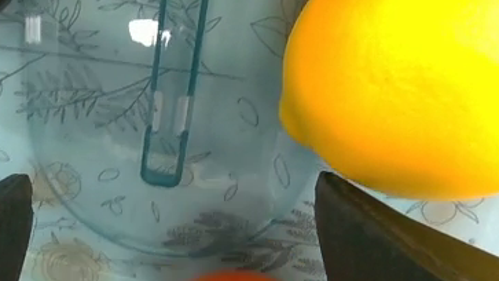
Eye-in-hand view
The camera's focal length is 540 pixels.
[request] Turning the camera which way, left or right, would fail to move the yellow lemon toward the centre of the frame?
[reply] left
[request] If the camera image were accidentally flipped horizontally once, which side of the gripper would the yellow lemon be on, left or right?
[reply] left
